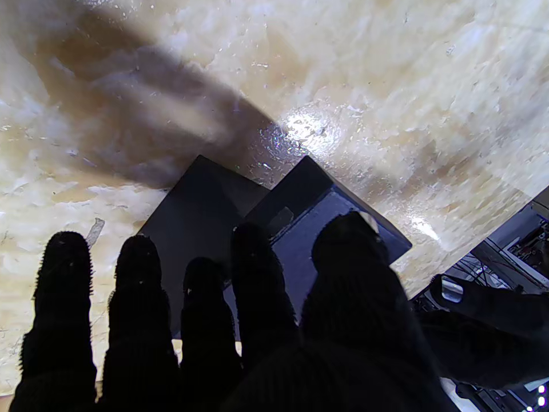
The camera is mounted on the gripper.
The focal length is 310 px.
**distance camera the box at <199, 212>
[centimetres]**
Maybe 18.7 centimetres.

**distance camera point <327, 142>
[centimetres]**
Maybe 30.8 centimetres.

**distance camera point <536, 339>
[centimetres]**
Maybe 23.0 centimetres.

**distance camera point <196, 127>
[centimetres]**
Maybe 22.1 centimetres.

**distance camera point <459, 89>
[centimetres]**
Maybe 35.9 centimetres.

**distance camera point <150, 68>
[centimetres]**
Maybe 17.8 centimetres.

